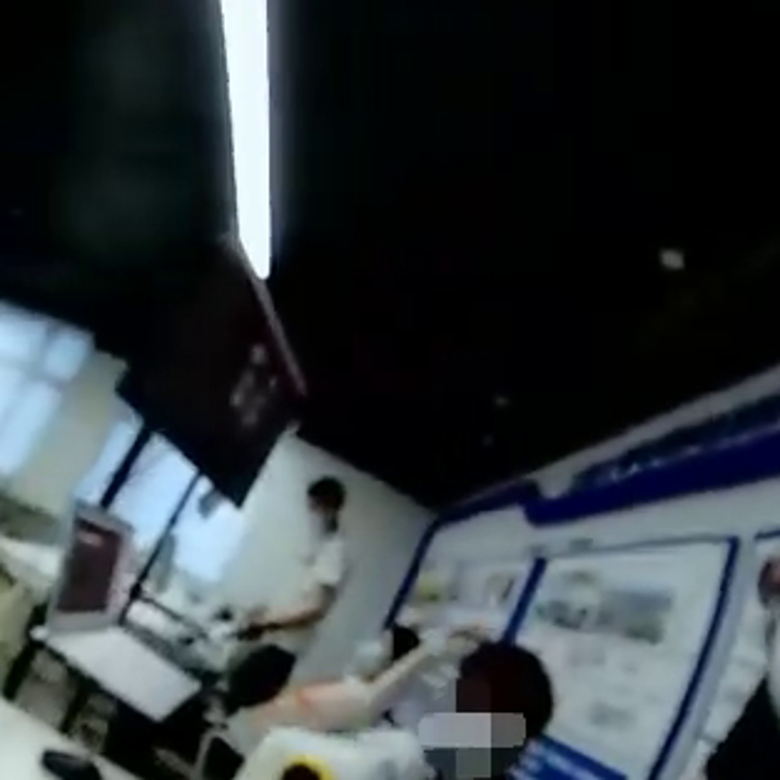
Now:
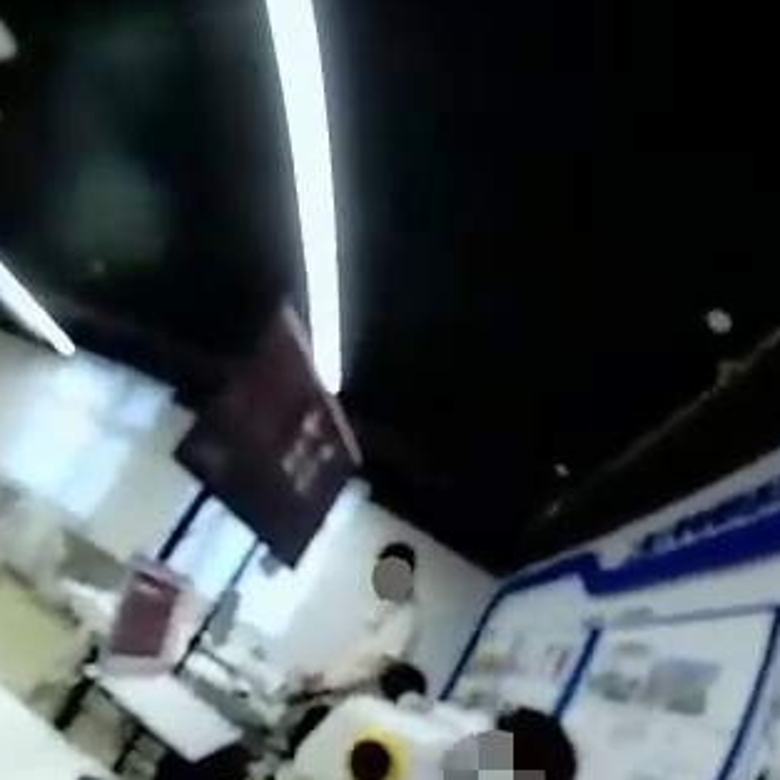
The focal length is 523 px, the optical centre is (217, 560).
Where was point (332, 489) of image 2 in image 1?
[277, 424]
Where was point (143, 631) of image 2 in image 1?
[89, 585]
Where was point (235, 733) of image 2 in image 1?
[190, 685]
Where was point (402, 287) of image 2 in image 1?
[334, 222]
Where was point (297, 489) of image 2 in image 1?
[246, 425]
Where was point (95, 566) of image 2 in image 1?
[24, 520]
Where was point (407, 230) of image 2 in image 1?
[341, 165]
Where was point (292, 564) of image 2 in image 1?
[238, 501]
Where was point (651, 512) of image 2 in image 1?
[593, 444]
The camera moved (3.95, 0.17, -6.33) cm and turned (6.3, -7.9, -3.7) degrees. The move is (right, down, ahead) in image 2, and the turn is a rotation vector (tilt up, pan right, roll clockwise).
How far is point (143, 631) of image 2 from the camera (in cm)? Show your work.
In image 1: (89, 585)
Lens distortion: small
With the camera's turn undone = (89, 585) rotated by (-6.3, 7.9, 3.7) degrees = (159, 636)
Parallax in x = 159 - 143 = 16 px
Pixels from centre = 159 - 217 = -58 px
Depth = (focal length · move right - pixels from centre · move ahead) / parallax = (523 · 3.95 - (-58) · (-6.33)) / 16 = (2065.85 - 367.14) / 16 = 1698.71 / 16 = 106.2 cm
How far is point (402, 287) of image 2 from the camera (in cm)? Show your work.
In image 1: (334, 222)
Lens distortion: too large to triangulate
Depth by eye ≈ 234.6 cm
